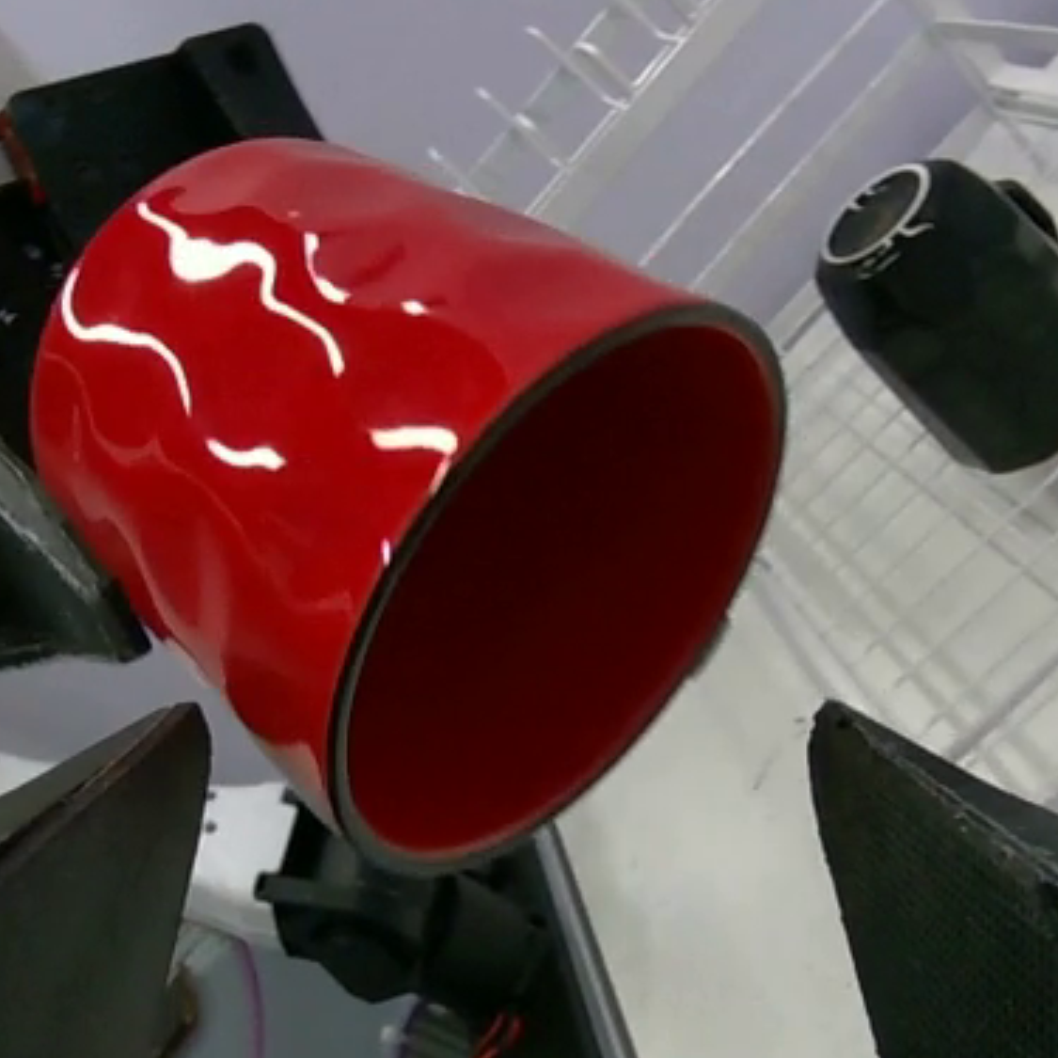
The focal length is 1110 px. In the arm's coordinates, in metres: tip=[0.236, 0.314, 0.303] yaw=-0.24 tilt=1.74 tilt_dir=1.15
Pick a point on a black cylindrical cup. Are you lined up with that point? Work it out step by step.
Black cylindrical cup: pixel (974, 317)
Spot straight below the gripper: (502, 704)
Offset right in the picture: about 0.070 m
Offset up in the picture: about 0.265 m
Picture right, in the arm's axes = (cos(yaw), sin(yaw)) = (cos(-0.24), sin(-0.24)) = (0.971, -0.238)
Picture up, in the arm's axes = (-sin(yaw), cos(yaw)) = (0.238, 0.971)
Move = offset right * picture right + offset up * picture up = 0.070 * (0.971, -0.238) + 0.265 * (0.238, 0.971) = (0.131, 0.241) m
New position = tip + move = (0.236, 0.314) + (0.131, 0.241) = (0.367, 0.555) m
Distance to move = sqrt(0.131^2 + 0.241^2) = 0.274 m
Lined up (within 0.02 m)? 0.274 >= 0.02, so no
